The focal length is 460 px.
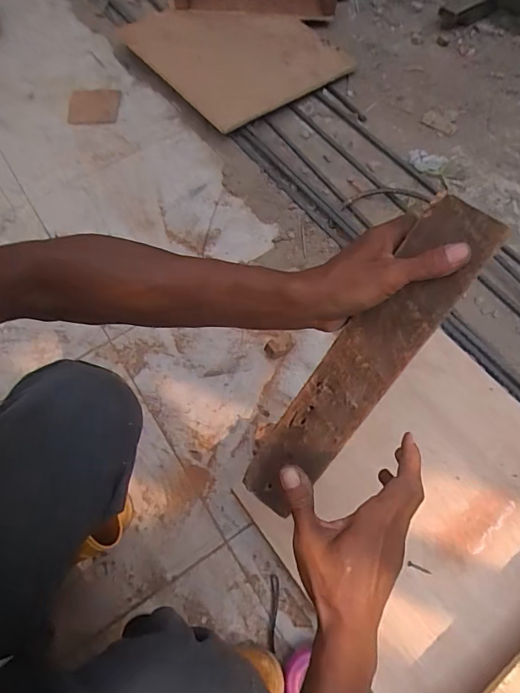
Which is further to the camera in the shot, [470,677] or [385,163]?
[385,163]

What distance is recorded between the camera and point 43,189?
1.022 m

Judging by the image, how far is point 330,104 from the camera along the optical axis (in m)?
1.092

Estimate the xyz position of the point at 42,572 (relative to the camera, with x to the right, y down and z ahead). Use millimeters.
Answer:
(-202, 209, 422)

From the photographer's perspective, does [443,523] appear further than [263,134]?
No

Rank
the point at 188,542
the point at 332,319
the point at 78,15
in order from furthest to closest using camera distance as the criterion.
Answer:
1. the point at 78,15
2. the point at 188,542
3. the point at 332,319

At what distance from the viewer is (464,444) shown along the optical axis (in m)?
0.656

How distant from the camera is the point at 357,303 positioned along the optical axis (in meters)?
0.348

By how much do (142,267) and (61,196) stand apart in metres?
0.774

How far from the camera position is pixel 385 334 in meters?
0.378

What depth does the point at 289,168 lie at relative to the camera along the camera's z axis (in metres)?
1.011

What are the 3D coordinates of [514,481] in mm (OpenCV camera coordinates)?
(349, 186, 625)

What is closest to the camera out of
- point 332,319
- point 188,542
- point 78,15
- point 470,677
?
point 332,319

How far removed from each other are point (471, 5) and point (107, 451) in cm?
145.8

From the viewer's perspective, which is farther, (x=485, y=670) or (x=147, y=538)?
(x=147, y=538)

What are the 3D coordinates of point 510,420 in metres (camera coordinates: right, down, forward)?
(0.363, 0.108, 0.661)

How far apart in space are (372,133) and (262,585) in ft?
3.117

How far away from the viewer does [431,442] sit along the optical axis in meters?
0.656

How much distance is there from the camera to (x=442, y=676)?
53.9 centimetres

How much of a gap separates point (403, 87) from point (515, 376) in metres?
0.778

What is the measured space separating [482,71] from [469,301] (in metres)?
0.717

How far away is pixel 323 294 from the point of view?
1.142 feet

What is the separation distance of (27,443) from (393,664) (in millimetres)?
488
